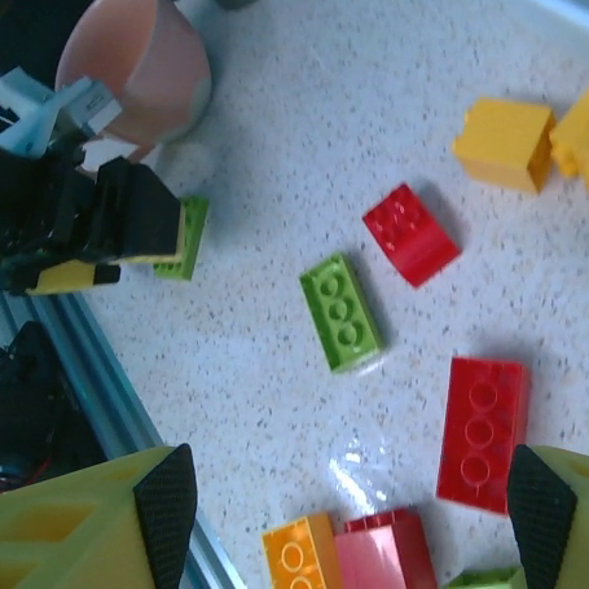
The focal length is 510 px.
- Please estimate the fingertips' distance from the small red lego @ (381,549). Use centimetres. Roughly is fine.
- 15 centimetres
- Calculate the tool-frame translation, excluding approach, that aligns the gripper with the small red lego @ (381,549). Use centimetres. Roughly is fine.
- right by 1 centimetre, then down by 13 centimetres
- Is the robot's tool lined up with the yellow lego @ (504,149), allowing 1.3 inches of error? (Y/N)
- N
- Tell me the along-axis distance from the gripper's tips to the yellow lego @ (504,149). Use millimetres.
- 173 millimetres
